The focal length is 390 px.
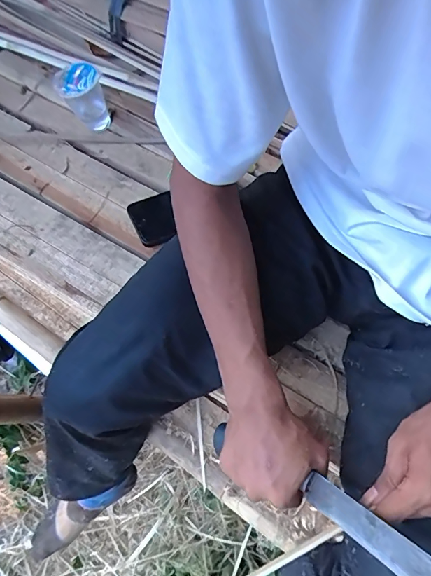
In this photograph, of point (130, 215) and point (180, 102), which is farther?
point (130, 215)

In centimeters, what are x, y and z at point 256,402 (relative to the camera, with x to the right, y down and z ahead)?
(3.9, 10.9, 37.3)

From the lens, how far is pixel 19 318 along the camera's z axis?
655 mm

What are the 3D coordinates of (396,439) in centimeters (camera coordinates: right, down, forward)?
(15.9, 13.2, 34.3)

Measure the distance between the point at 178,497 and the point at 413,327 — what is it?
2.828 feet

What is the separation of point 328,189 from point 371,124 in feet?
0.467

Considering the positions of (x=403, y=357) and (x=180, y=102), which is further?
(x=403, y=357)

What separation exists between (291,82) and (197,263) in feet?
0.592

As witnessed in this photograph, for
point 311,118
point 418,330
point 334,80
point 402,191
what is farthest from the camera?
point 418,330

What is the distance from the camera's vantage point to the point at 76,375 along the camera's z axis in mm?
407

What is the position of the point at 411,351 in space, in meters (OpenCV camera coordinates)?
(0.199, 0.064, 0.397)

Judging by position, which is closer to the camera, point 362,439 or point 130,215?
point 362,439

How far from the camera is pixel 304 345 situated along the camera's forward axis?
509 mm

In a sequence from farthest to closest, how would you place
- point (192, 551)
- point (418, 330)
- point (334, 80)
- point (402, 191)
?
1. point (192, 551)
2. point (418, 330)
3. point (402, 191)
4. point (334, 80)

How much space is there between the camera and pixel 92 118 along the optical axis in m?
0.658

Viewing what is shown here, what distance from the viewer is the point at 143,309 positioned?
0.429m

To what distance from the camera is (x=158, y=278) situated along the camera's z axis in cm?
44.3

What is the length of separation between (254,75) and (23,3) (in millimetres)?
778

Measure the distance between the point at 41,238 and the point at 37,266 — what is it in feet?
0.145

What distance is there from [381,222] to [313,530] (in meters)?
0.387

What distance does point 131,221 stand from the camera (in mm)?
583

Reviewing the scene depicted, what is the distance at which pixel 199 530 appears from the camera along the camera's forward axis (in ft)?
3.171

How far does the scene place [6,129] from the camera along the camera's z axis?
63.7 cm
